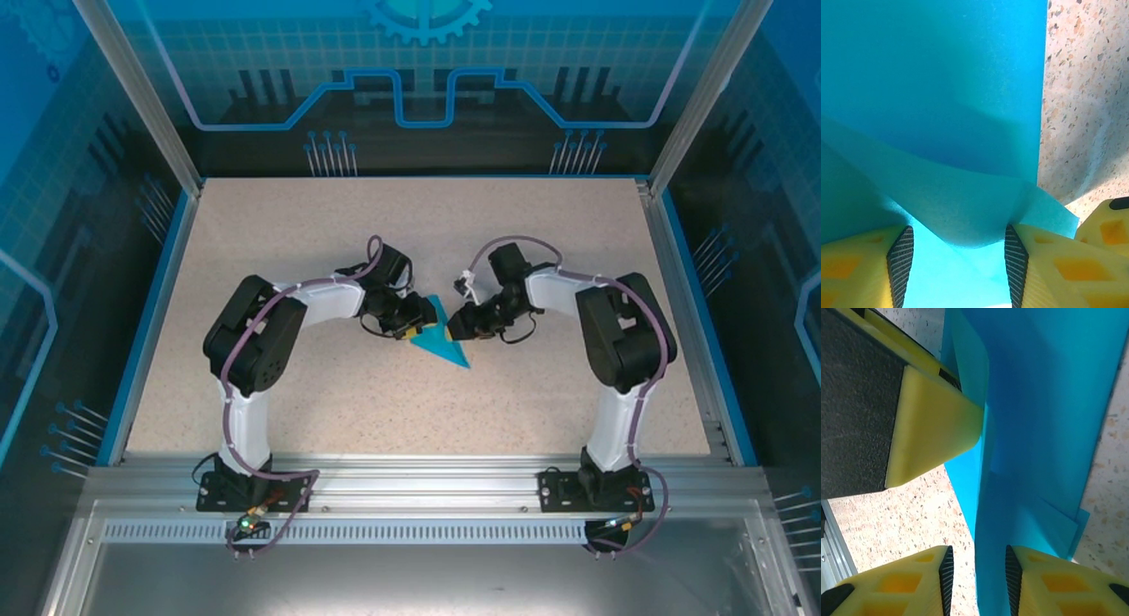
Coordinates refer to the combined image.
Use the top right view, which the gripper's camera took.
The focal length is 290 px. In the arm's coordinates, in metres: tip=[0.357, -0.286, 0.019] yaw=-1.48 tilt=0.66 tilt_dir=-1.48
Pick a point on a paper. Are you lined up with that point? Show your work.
Paper: pixel (938, 87)
Where the gripper would land if it went straight down: (943, 222)
Error right in the image ≈ 0.000 m
Error up in the image ≈ 0.048 m
Image right, in the arm's axes = (cos(yaw), sin(yaw)) = (cos(-1.48), sin(-1.48)) = (0.091, -0.996)
Image up, in the arm's axes = (-sin(yaw), cos(yaw)) = (0.996, 0.091)
Move = error right × image right + error up × image up = 0.000 × (0.091, -0.996) + 0.048 × (0.996, 0.091) = (0.048, 0.004) m
Target = tip + move = (0.357, -0.286) + (0.048, 0.004) = (0.405, -0.282) m
Length of the move = √(0.048² + 0.004²) = 0.048 m
Lined up (within 0.02 m)? 0.048 ≥ 0.02, so no
